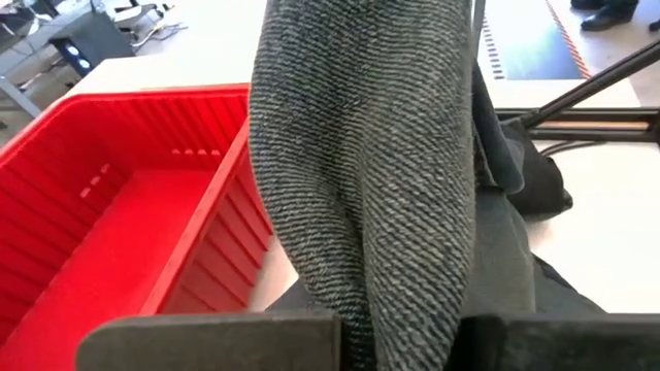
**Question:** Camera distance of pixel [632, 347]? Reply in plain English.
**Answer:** Seen from the camera, pixel [632, 347] lies at a depth of 35 millimetres.

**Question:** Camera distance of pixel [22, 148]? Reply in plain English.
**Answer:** Seen from the camera, pixel [22, 148] lies at a depth of 463 millimetres.

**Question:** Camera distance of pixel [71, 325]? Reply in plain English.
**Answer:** Seen from the camera, pixel [71, 325] lies at a depth of 468 millimetres.

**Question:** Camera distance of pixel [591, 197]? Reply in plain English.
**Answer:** Seen from the camera, pixel [591, 197] lies at a depth of 549 millimetres.

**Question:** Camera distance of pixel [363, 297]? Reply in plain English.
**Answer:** Seen from the camera, pixel [363, 297] lies at a depth of 63 millimetres.

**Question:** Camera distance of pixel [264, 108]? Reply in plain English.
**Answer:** Seen from the camera, pixel [264, 108] lies at a depth of 74 millimetres.

